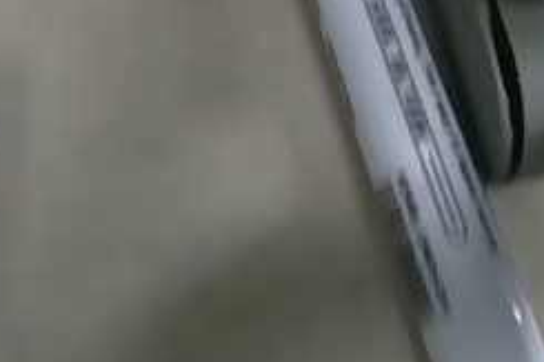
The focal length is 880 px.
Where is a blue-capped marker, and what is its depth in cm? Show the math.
Pixel: (407, 154)
Opposite edges: (356, 133), (449, 103)
Span in pixels = √((449 − 356)² + (133 − 103)²) = 98 px
Physical span ≈ 1.3 cm
Depth = focal length × physical span ÷ span in pixels = 880 × 1.3 ÷ 98 = 11.7 cm
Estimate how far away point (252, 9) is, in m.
0.134
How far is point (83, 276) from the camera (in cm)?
12.0
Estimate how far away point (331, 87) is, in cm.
12.8
